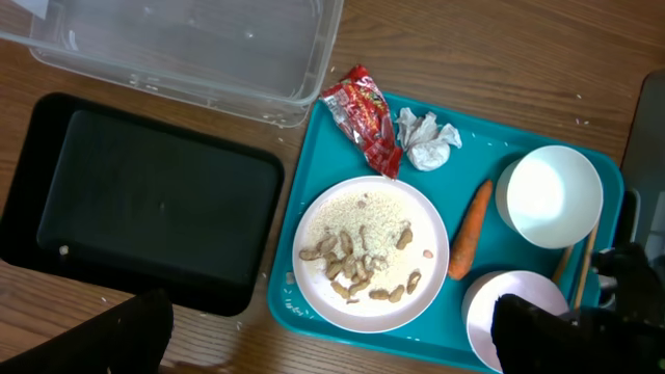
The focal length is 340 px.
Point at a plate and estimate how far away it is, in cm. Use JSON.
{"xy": [372, 316], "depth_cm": 40.9}
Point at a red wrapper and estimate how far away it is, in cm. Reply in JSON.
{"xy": [354, 100], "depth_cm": 38.9}
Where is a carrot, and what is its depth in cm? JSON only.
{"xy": [464, 244], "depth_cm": 40.0}
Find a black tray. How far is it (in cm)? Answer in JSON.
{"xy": [143, 196], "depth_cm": 39.5}
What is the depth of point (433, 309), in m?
0.425
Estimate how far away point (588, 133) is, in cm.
44.1
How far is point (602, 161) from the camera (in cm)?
42.9
